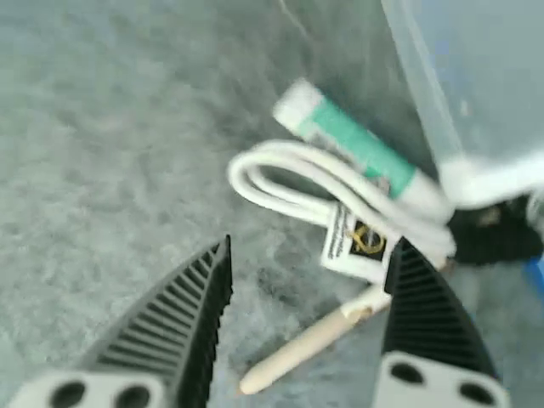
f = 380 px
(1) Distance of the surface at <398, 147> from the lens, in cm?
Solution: 17.0 centimetres
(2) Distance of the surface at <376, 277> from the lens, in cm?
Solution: 17.2 centimetres
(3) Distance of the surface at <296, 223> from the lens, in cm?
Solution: 17.9 centimetres
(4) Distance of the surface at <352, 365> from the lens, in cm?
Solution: 18.7 centimetres
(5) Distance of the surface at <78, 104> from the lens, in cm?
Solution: 18.7 centimetres
